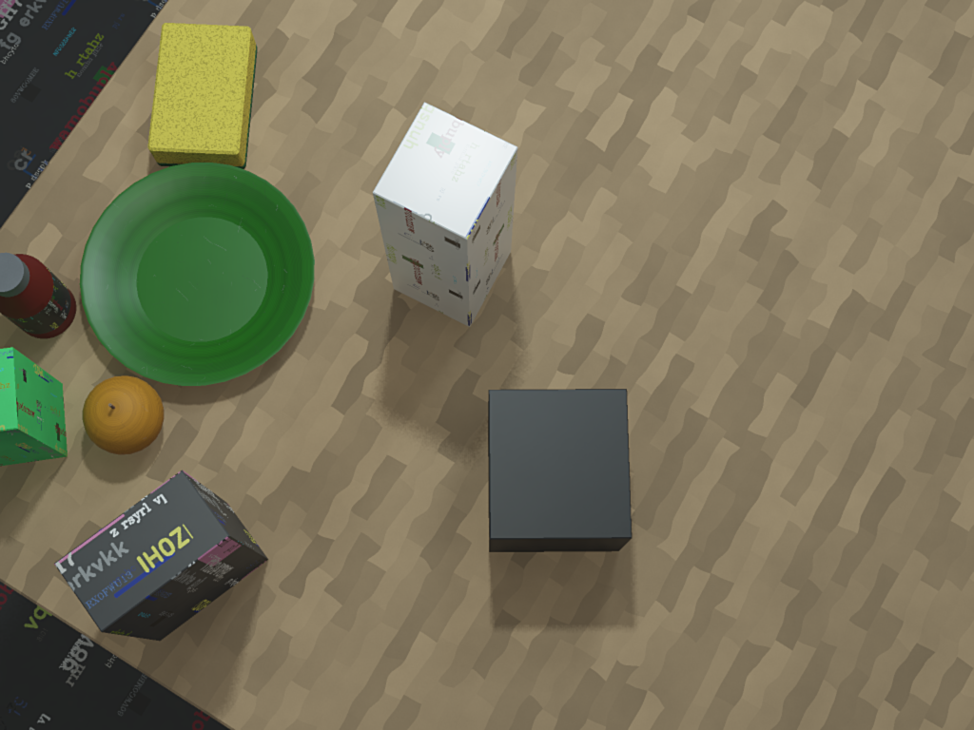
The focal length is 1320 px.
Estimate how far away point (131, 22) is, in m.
2.12
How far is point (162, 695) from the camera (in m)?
1.88
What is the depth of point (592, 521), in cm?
92.6
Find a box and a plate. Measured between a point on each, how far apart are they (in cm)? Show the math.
Box: pixel (161, 561), depth ~ 85.0 cm
Plate: pixel (197, 274), depth ~ 106.0 cm
Offset across the image ~ 20.0 cm
Depth offset = 106.0 - 85.0 = 21.0 cm
Straight-line distance = sqrt(offset across the image**2 + depth offset**2) = sqrt(20.0**2 + 21.0**2) = 29.0 cm
